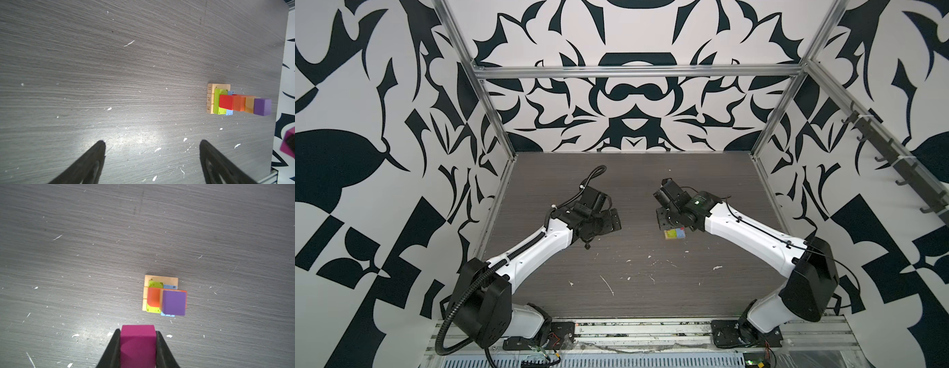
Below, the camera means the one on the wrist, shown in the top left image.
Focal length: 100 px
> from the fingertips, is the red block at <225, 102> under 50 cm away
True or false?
true
